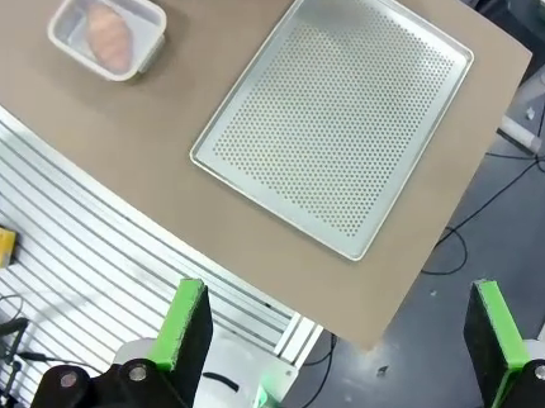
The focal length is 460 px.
### Which side edge of the image is the bread @ column 107, row 29 not close to, right or left?
right

### Which way should the bread @ column 107, row 29 slide to reach the nearer side edge of the photo, left or right?
left

